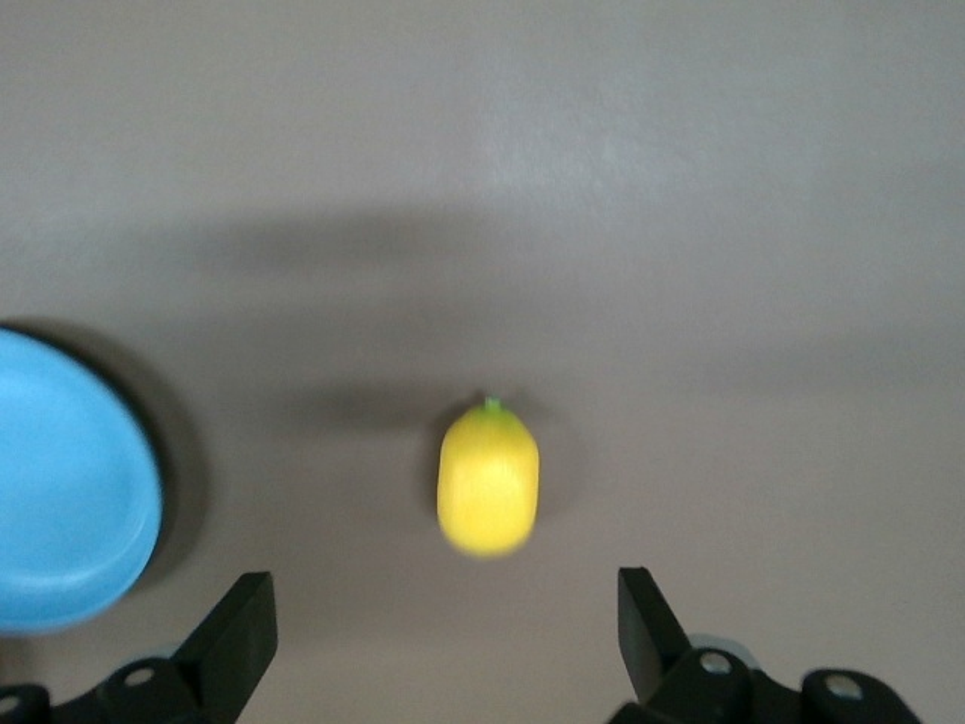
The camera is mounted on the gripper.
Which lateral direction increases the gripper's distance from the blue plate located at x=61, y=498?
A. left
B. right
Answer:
B.
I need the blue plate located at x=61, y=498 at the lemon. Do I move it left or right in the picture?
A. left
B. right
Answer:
B.
